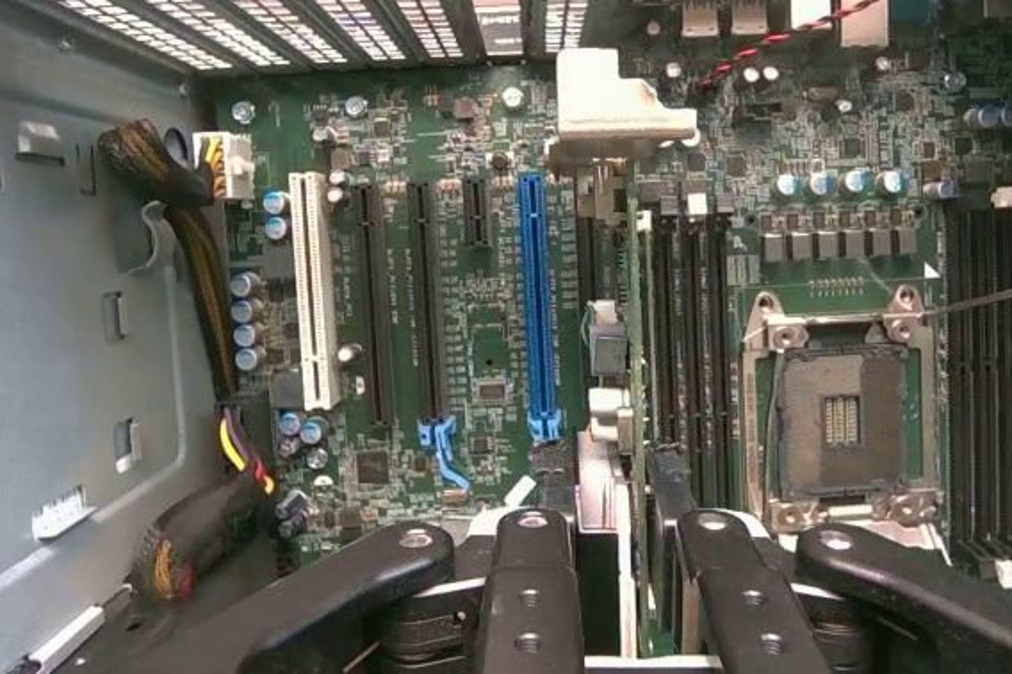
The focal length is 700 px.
The estimated width of the bare CPU socket is 49 millimeters.
The z-distance from the camera to the green motherboard is 267 millimeters.
